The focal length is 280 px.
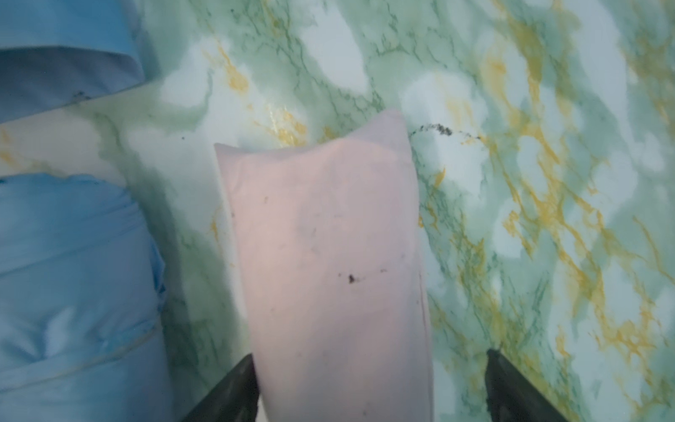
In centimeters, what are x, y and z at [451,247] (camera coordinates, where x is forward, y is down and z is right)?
(13.1, 1.6, 5.6)

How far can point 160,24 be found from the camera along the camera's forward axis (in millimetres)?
123

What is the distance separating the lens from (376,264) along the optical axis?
3.26 inches

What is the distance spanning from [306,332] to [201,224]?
6.9 cm

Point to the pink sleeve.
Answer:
[322,241]

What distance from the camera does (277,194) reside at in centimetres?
8.4

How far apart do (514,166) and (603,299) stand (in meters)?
0.084

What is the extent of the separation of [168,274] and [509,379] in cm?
12.5

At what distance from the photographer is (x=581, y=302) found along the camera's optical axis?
0.136 meters

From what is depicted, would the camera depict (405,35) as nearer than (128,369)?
No

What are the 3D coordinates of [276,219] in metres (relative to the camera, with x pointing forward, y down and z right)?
(0.083, 0.002, -0.017)

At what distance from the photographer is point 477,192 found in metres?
0.133

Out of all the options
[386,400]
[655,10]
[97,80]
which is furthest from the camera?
[655,10]

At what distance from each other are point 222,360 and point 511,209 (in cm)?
14.7

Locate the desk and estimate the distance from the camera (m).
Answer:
[557, 180], 0.137 m

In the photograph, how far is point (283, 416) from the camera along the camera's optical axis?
0.079 metres

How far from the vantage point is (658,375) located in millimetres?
139

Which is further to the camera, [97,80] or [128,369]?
[97,80]

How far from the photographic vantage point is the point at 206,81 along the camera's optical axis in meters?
0.124
